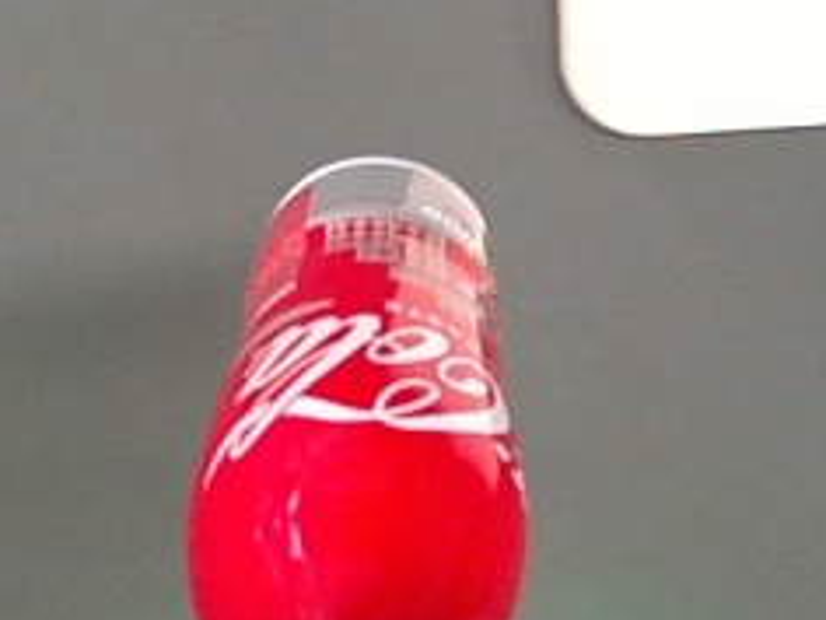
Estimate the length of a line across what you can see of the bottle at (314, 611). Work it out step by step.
Real size: about 4.1 cm
Endpoints: (197, 611), (512, 611)
Size in pixels = 512 - 197 = 315 px
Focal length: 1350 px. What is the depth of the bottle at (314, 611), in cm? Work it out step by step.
Distance from the camera = focal length * real size / size in pixels = 1350 * 4.1 / 315 = 17.6 cm
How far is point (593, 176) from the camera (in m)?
0.578
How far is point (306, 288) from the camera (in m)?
0.225
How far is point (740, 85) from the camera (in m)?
0.562
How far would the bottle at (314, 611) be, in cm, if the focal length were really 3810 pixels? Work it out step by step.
Distance from the camera = focal length * real size / size in pixels = 3810 * 4.1 / 315 = 49.6 cm
